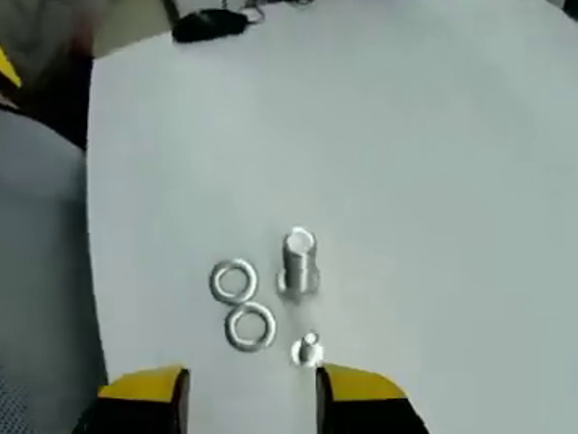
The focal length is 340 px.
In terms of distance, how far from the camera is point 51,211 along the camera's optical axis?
271mm

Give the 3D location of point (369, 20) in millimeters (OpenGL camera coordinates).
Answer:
(139, 308, -470)

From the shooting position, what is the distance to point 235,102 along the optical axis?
362mm

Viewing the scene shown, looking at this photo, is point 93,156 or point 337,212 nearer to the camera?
point 337,212

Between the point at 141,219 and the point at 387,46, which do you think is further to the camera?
the point at 387,46

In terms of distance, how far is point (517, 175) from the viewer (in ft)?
0.992

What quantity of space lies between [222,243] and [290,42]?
311 mm

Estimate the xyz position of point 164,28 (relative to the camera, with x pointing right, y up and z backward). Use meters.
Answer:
(-0.834, 1.343, -2.033)

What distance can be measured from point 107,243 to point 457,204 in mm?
315

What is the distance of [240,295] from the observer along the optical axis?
245 millimetres

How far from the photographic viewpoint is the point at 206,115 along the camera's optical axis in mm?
354

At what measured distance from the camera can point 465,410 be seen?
0.633ft

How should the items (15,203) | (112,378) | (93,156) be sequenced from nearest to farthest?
(112,378)
(15,203)
(93,156)

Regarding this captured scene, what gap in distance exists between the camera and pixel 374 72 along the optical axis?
1.276 feet

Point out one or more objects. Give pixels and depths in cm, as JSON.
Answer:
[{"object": "white table", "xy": [473, 185], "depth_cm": 29.6}, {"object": "small bolt", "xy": [308, 348], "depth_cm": 22.4}, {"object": "taller stud", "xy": [300, 263], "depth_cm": 19.7}]

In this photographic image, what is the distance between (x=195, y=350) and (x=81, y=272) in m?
0.145

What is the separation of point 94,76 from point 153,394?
49.9 cm

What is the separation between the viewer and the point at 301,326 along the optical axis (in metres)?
0.233
